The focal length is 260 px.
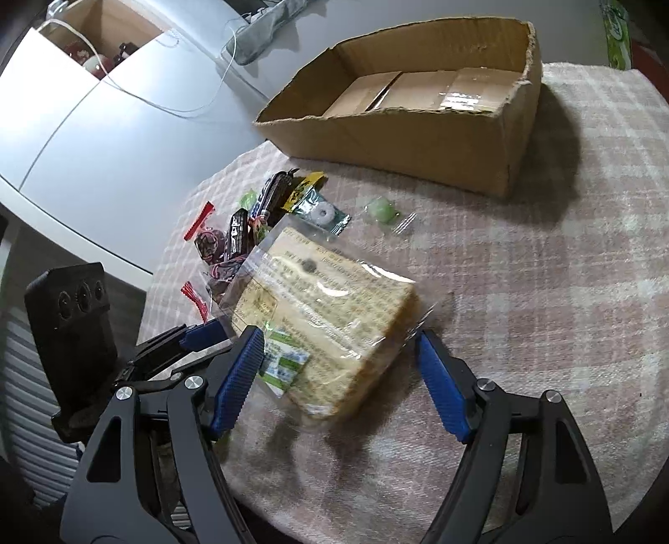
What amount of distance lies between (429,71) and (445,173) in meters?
0.180

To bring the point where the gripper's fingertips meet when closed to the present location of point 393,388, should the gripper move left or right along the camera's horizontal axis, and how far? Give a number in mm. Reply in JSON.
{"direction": "right", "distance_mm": 28}

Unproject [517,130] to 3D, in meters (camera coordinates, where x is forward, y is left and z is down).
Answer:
(0.089, -0.088, -0.065)

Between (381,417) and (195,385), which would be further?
(381,417)

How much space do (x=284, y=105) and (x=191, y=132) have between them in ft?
1.394

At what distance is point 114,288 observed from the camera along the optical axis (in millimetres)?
379

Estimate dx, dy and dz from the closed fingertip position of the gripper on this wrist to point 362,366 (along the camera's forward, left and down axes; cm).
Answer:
(-2.7, -1.0, 0.6)

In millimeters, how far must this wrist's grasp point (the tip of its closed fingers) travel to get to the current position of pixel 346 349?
22

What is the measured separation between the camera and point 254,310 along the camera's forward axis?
147 mm

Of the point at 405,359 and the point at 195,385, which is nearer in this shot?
the point at 195,385

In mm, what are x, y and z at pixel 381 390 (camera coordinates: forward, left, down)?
(121, -24, 65)

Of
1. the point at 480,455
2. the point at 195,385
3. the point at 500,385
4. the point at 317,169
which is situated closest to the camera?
the point at 480,455

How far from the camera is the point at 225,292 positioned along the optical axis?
16.9cm

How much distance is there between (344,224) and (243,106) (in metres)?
0.710

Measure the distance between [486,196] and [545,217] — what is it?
39 millimetres

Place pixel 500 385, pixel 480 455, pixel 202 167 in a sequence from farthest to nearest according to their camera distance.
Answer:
pixel 202 167, pixel 500 385, pixel 480 455

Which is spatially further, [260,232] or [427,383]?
[260,232]

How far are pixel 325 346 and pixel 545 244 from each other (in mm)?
125

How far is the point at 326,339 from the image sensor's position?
11.4 centimetres

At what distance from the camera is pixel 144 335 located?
1.172 feet

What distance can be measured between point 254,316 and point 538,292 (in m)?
0.155

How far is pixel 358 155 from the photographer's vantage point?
183mm

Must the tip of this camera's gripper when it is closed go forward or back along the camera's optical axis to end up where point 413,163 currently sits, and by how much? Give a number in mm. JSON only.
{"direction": "forward", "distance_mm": 20}

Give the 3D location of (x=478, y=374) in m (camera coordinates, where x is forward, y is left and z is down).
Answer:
(0.098, -0.066, 0.050)

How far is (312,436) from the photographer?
0.128 m

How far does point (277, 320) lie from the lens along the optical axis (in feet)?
0.437

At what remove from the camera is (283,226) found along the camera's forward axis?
16.4 centimetres
